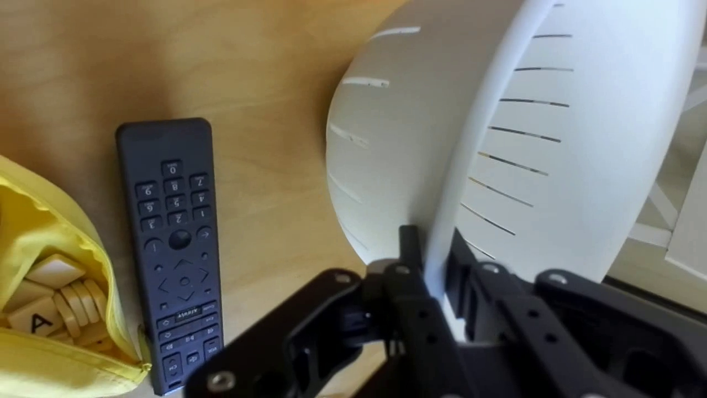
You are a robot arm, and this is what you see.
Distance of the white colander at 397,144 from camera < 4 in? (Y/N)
N
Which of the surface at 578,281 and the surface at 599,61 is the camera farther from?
the surface at 599,61
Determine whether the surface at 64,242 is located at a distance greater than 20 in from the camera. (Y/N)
N
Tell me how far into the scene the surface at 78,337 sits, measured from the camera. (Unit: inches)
approx. 8.6 in
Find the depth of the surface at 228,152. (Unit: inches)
approx. 10.2 in
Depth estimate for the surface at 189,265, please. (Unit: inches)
approx. 9.5 in
